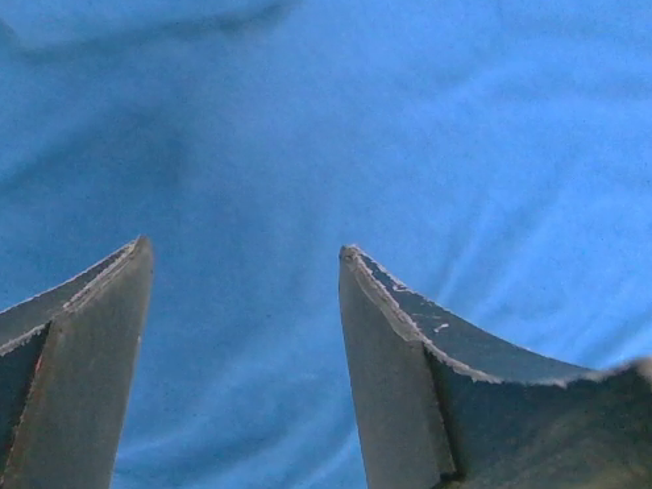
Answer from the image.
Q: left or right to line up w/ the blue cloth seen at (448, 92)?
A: For the blue cloth seen at (448, 92), it's right.
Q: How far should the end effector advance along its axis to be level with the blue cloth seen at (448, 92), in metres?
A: Around 0.16 metres forward.
